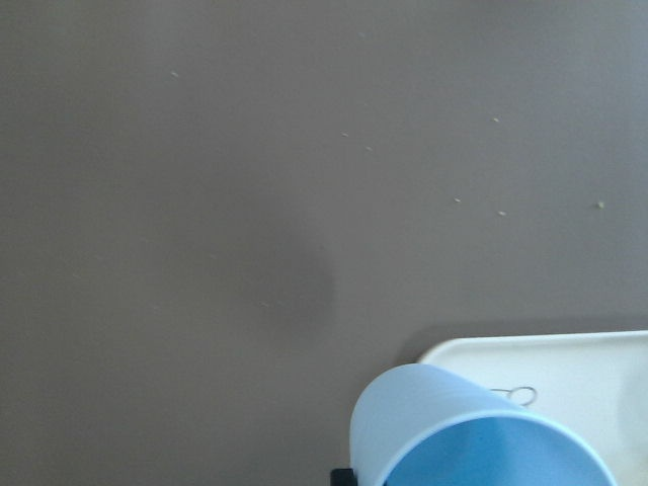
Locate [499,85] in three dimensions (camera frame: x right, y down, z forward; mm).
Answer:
(114, -104, 307)

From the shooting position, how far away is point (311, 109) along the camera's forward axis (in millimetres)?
289

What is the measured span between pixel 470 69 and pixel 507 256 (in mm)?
124

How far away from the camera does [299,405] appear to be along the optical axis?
286 millimetres

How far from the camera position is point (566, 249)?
31.2 centimetres

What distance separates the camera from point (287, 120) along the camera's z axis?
28.7 centimetres

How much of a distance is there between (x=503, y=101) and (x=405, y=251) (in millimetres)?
118

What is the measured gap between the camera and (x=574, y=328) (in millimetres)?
312

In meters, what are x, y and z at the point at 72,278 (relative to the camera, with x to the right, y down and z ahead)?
(-0.144, 0.019, 0.269)

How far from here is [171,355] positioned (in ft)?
0.907

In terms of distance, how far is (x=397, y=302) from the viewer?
0.296 meters

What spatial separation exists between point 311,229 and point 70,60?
0.557 feet

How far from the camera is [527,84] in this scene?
0.310 m

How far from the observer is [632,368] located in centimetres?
31.7

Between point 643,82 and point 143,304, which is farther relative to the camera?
point 643,82

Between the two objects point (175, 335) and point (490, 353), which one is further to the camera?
point (490, 353)

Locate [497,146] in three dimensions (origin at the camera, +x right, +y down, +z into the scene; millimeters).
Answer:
(113, -65, 306)

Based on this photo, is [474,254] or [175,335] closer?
[175,335]

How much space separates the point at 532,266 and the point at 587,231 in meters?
0.047

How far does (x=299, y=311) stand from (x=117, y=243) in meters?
0.113

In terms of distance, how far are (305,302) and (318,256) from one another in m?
0.029
